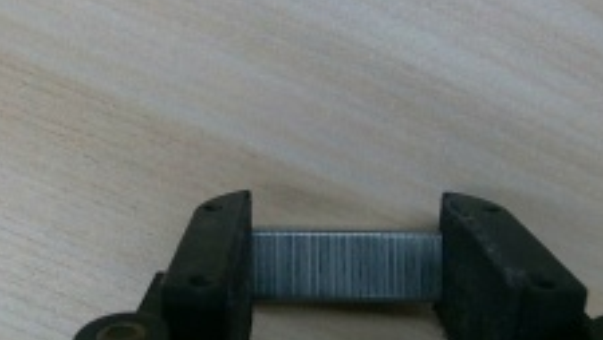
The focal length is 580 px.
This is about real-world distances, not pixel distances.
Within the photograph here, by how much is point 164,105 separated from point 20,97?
1.12 inches

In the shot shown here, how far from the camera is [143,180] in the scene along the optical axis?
11.3 centimetres

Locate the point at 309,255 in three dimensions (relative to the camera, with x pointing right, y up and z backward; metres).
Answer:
(0.001, -0.013, -0.090)

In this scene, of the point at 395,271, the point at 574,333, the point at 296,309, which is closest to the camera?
the point at 574,333

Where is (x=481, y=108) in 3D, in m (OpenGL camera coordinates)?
(0.035, 0.012, -0.113)

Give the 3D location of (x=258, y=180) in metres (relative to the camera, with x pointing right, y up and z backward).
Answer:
(-0.008, -0.002, -0.113)

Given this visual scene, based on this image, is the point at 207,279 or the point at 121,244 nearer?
the point at 207,279

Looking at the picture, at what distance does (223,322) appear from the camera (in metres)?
0.067

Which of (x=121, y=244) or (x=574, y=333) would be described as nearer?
(x=574, y=333)

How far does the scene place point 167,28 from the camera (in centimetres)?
11.4

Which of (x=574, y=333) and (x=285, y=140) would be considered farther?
(x=285, y=140)

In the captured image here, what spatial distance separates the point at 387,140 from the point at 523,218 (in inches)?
1.20

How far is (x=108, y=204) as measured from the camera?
113 millimetres

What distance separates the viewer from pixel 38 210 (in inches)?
4.45

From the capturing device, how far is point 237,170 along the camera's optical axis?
0.371ft

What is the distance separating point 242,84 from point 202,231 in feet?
0.137

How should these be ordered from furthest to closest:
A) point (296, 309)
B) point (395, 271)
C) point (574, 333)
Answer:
point (296, 309) > point (395, 271) > point (574, 333)

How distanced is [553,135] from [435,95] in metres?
0.024

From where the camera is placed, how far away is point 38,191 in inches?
4.46

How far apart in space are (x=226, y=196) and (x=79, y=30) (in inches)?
1.77

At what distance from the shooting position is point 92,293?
11.2 cm

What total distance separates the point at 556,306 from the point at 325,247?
35 millimetres

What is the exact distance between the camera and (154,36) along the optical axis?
0.375 feet
